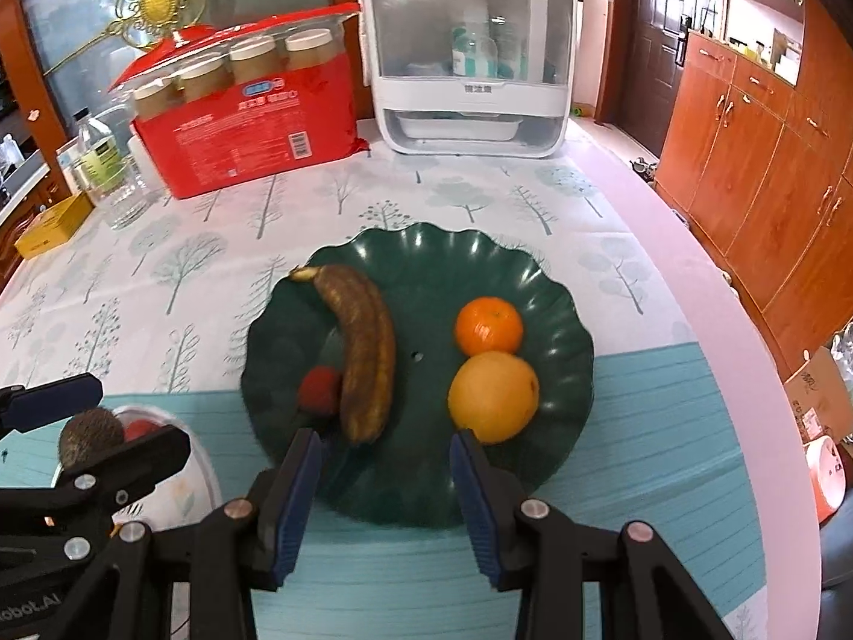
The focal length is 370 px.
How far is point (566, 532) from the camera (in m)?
0.066
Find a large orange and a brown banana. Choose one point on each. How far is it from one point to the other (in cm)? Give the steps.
Large orange: pixel (489, 323), depth ≈ 22.7 cm
Brown banana: pixel (348, 293), depth ≈ 25.2 cm
Gap in the image plane ≈ 9.4 cm
Depth gap = 25.2 - 22.7 = 2.5 cm
Straight-line distance = √(gap in the image plane² + depth gap²) = √(9.4² + 2.5²) = 9.7 cm
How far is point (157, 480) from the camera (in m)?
0.105
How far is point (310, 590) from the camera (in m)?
0.176
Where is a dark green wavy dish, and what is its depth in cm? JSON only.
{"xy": [428, 271], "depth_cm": 29.6}
